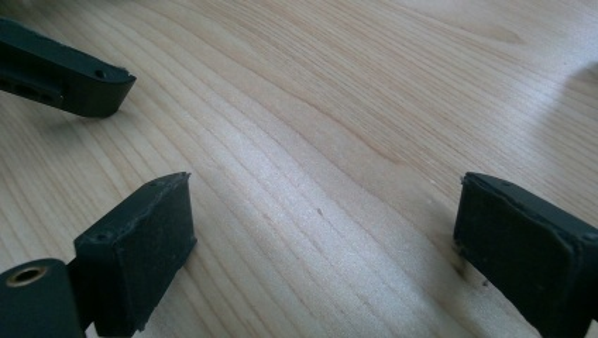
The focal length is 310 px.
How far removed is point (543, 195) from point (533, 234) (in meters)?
0.06

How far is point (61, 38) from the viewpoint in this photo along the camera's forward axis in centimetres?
14.4

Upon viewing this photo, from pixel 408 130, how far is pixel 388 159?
16 millimetres

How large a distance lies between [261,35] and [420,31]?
0.249 ft

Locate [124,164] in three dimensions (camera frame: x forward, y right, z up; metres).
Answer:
(0.112, -0.064, 0.002)

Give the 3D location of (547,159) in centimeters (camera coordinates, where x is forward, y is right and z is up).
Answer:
(11.3, 9.3, 0.3)

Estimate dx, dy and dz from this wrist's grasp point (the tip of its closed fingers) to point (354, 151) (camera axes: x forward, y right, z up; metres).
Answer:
(0.002, 0.012, 0.013)

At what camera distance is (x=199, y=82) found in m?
0.13

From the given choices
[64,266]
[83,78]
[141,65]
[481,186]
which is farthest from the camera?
[141,65]

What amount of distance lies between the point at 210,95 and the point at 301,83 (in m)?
0.04

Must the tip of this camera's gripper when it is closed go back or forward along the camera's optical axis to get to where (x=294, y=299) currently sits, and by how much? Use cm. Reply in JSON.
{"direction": "back", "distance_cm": 2.2}

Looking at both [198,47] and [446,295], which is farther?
[198,47]

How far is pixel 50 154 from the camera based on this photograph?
0.11 meters

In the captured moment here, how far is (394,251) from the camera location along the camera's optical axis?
97mm

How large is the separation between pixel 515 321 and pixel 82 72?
0.498 ft

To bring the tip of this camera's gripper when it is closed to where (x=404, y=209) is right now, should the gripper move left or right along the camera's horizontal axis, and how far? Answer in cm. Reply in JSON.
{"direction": "right", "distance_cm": 2.7}

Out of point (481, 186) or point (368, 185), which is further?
point (368, 185)

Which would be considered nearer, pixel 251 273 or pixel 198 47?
pixel 251 273

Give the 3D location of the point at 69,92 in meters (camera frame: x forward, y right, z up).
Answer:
(0.102, -0.077, 0.026)

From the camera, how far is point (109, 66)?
0.11 meters

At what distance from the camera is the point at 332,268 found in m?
0.10

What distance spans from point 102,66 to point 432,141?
121mm

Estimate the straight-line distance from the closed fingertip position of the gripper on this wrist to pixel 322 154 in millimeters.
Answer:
12

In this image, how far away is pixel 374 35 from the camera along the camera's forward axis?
14.4cm

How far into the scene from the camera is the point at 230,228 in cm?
10.1

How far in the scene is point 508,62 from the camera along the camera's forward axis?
0.14m

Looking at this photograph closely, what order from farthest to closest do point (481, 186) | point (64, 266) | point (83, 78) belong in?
point (83, 78) > point (481, 186) > point (64, 266)
